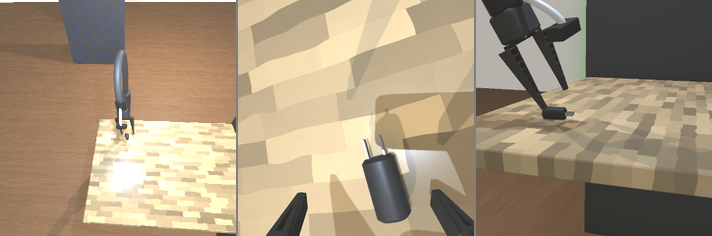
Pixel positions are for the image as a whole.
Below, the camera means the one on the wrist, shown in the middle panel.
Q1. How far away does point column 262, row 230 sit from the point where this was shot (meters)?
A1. 0.181 m.

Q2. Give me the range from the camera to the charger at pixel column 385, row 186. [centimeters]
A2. 12.5 cm.

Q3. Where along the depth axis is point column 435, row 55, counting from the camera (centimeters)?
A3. 14.3 cm.

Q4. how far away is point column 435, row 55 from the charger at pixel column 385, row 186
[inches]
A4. 4.1 in.

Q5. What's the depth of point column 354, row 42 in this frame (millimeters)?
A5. 165 mm.

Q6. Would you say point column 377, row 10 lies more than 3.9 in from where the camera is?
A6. Yes.

